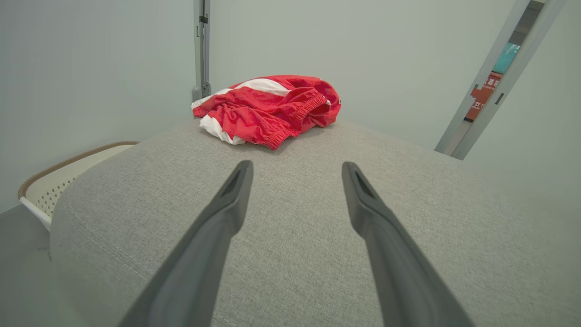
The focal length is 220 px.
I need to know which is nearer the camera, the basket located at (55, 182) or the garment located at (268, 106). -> the garment
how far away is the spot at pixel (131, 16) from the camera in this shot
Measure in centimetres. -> 57.6 centimetres
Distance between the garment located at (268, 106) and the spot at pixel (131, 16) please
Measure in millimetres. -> 507 millimetres
